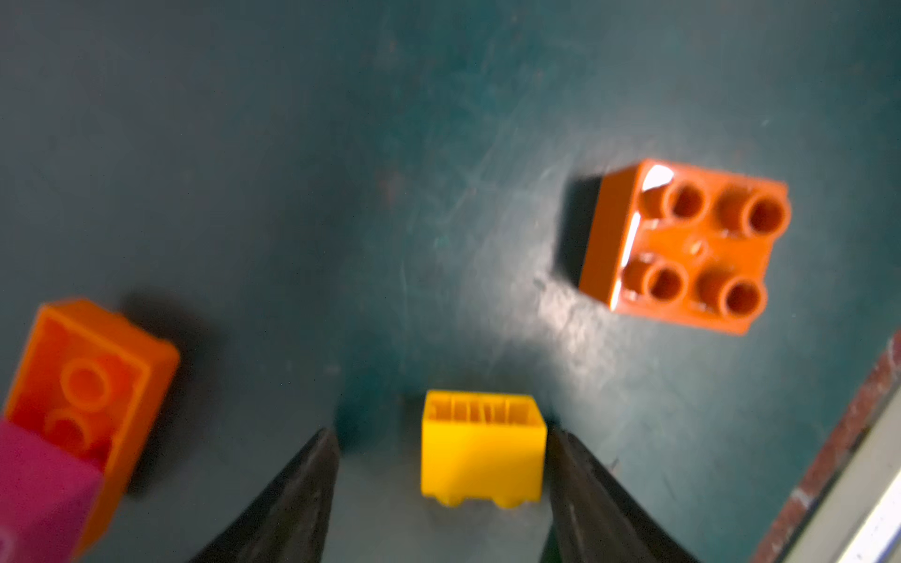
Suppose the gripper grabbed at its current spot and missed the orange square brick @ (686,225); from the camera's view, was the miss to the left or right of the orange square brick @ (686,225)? left
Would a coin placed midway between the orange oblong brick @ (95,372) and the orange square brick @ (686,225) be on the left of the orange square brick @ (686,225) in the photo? yes
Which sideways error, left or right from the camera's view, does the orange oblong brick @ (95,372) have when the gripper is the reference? left
